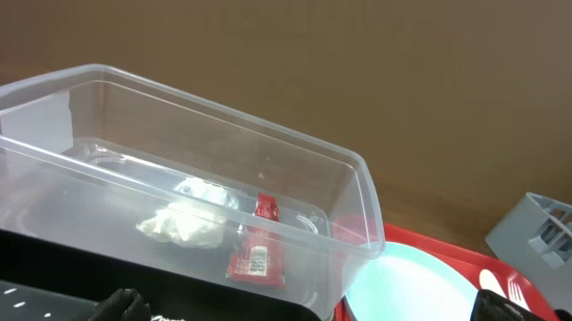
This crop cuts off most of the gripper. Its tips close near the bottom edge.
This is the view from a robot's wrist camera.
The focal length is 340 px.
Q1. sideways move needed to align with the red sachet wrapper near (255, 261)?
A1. The side-to-side move that centers the gripper on the red sachet wrapper near (255, 261) is 4.2cm left.

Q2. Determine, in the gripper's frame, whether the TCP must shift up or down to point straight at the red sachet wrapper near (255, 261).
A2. For pointing at the red sachet wrapper near (255, 261), the required vertical shift in gripper coordinates is down.

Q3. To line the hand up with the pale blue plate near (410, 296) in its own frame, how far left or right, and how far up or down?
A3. The sideways and vertical offset from the gripper's axis to the pale blue plate near (410, 296) is 11.0cm right and 19.9cm down.

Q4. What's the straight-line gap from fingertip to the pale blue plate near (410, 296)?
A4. Distance from the claw tips to the pale blue plate near (410, 296) is estimated at 31.0cm.

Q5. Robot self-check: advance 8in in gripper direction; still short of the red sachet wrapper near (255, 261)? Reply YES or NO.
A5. NO

